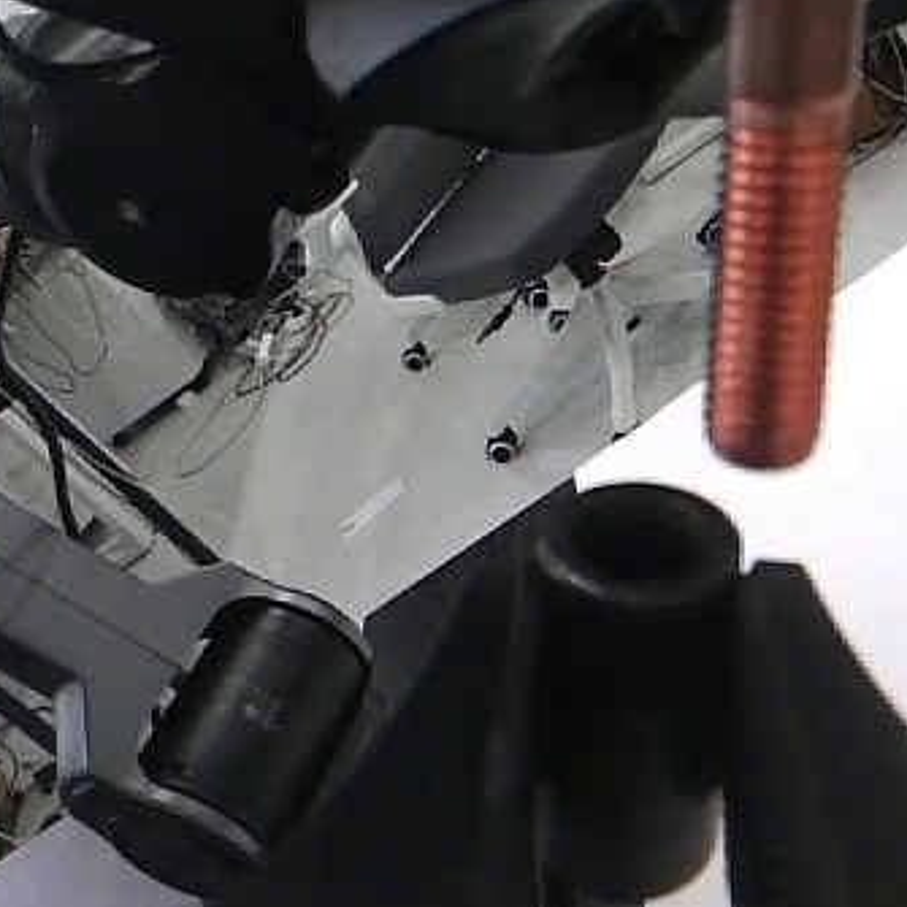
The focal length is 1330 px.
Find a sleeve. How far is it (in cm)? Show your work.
Location: (632, 686)
Edges: (632, 903), (638, 483)
Apparent span = √((638 − 632)² + (903 − 483)²) = 420 px
Real span ≈ 3.5 cm
Distance from the camera = focal length × real span ÷ apparent span = 1330 × 3.5 ÷ 420 = 11.1 cm
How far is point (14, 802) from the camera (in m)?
2.747
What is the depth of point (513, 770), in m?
0.086
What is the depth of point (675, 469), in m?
0.730
